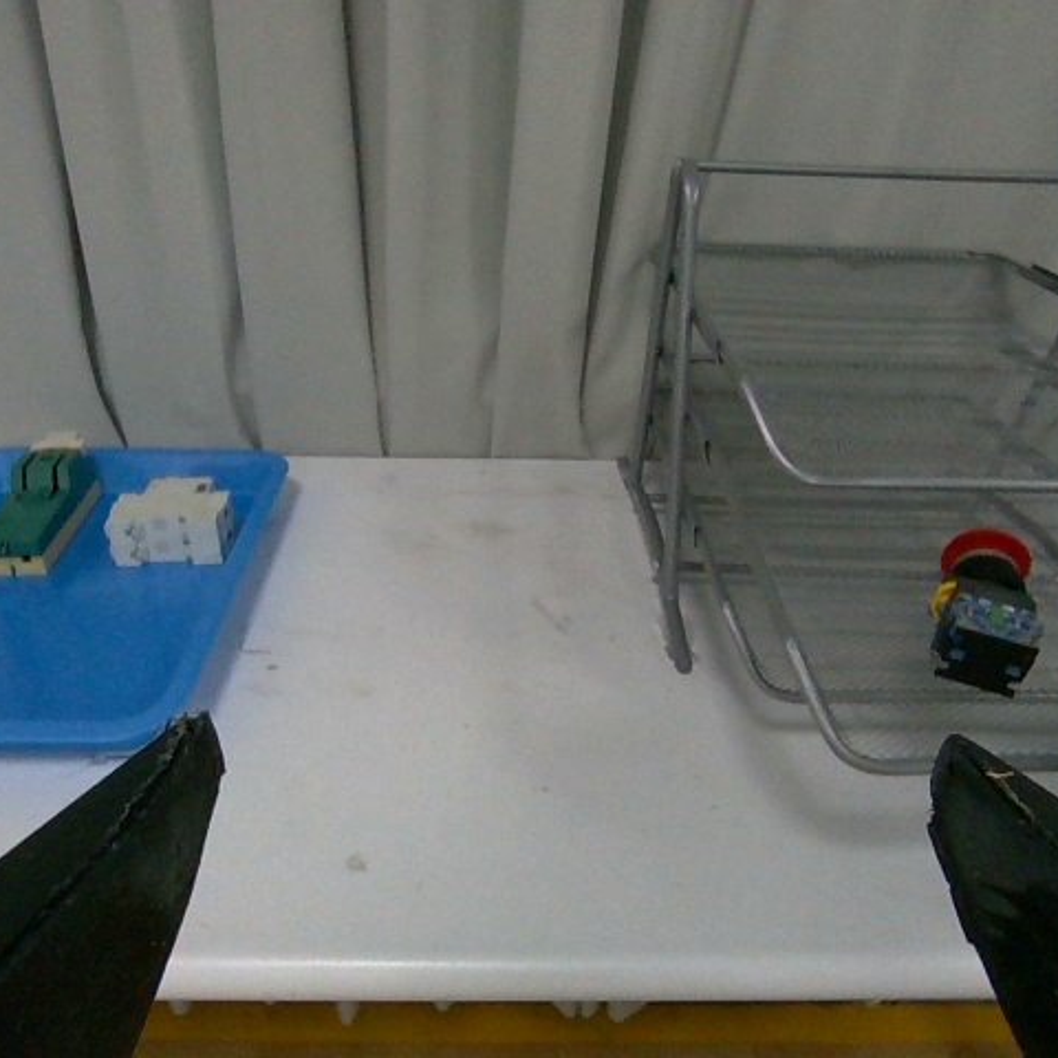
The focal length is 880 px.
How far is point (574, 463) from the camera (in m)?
0.762
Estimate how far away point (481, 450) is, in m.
0.770
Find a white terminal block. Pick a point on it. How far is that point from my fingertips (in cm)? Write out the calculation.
Where the fingertips would meet: pixel (559, 727), depth ≈ 10.2 cm
White terminal block: pixel (177, 519), depth ≈ 60.9 cm
Forward = object depth - fingertip depth = 60.9 - 10.2 = 50.7 cm
Right of the fingertips ≈ -22.0 cm
Down from the fingertips ≈ -3.7 cm
Straight-line distance = √(forward² + right² + down²) = √(50.7² + (-22.0)² + (-3.7)²) = 55.4 cm
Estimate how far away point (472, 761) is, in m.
0.461
